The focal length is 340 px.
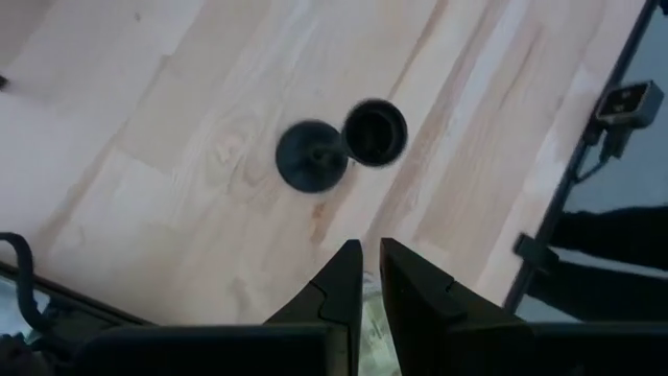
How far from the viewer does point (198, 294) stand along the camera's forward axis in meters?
0.301

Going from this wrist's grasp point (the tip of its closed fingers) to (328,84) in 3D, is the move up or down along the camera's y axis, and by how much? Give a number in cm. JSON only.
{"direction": "up", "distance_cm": 12.3}

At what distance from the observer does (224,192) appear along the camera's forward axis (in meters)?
0.304

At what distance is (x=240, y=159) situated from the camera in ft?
1.006

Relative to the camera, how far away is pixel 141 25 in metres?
0.285

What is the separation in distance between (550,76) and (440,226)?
0.721 ft

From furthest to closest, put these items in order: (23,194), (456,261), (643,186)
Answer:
1. (643,186)
2. (456,261)
3. (23,194)

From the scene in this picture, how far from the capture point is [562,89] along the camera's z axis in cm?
39.1

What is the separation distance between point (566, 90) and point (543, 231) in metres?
0.167

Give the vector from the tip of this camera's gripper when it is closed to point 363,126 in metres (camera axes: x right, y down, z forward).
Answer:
(0.004, -0.053, 0.065)

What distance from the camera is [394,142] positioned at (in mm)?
170

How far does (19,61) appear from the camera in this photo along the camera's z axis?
0.870ft

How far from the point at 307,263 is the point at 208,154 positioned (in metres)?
0.136

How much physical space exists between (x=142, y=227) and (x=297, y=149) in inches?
5.90

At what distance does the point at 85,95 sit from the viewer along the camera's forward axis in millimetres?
276

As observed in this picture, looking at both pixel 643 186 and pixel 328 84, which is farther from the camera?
pixel 643 186

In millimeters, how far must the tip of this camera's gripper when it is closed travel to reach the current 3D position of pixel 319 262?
224

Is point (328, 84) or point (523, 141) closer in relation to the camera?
point (328, 84)

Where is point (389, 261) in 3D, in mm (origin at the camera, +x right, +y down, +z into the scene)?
(14, 19, 91)

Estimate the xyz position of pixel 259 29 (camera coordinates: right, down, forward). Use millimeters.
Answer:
(-71, -149, 309)

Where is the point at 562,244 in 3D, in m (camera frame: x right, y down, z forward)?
(0.261, 0.061, 0.387)

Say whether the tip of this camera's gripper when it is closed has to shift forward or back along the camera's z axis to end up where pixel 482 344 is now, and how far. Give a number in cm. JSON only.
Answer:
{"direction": "back", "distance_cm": 6.5}

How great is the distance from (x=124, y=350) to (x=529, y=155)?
0.426m

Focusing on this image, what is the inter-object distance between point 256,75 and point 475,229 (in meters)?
0.274

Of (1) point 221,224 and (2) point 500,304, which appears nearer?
(1) point 221,224

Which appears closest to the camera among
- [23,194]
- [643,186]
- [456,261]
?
[23,194]

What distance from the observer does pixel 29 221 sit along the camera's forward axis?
269 millimetres
